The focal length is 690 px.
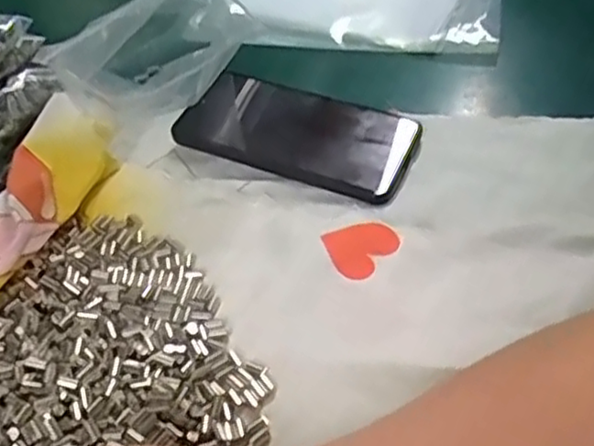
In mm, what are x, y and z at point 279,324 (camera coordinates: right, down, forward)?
(-10, 57, 387)

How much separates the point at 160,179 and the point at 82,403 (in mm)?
179

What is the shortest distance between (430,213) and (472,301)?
0.065 m

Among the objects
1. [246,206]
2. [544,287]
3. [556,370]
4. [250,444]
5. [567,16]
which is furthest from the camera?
[567,16]

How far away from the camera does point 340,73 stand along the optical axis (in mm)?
550

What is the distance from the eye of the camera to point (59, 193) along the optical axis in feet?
1.462

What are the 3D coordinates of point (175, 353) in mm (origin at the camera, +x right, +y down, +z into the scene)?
(-65, 70, 370)

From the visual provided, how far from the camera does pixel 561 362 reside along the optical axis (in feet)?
0.897

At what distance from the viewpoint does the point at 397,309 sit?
388 mm

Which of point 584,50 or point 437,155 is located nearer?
point 437,155

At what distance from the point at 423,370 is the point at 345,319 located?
0.171 ft

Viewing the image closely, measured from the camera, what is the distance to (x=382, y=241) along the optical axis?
1.373ft

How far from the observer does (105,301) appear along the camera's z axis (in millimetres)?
397

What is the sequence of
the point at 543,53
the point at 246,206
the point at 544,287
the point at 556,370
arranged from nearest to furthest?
the point at 556,370, the point at 544,287, the point at 246,206, the point at 543,53

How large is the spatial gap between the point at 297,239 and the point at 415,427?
7.13 inches

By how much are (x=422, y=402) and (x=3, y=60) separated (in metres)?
0.355

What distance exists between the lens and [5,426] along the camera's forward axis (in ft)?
1.092

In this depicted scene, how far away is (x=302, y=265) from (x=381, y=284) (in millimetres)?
49

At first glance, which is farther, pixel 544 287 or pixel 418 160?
pixel 418 160

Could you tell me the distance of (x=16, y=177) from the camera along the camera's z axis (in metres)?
0.430

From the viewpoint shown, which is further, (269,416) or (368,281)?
(368,281)

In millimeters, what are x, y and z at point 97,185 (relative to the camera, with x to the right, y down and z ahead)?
(-136, -25, 474)

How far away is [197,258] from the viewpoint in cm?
42.5
